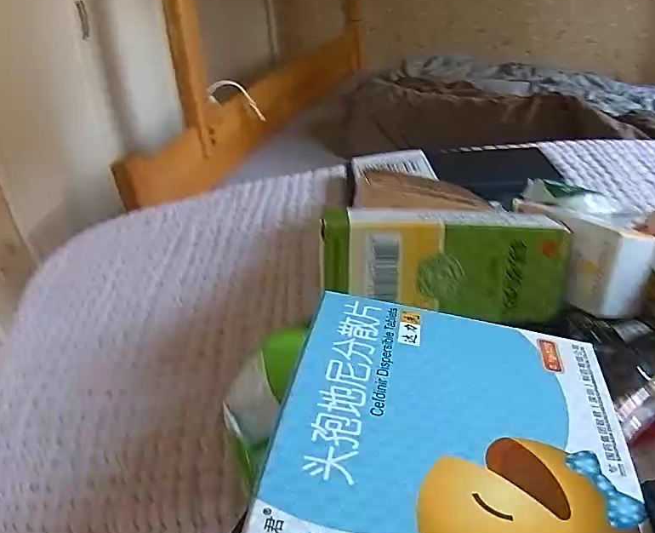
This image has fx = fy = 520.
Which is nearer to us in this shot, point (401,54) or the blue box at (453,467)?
The blue box at (453,467)
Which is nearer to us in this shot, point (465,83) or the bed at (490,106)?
The bed at (490,106)
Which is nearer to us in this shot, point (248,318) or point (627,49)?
Point (248,318)
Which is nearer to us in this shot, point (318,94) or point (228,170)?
Point (228,170)
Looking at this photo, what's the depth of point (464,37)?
Around 2.23 m
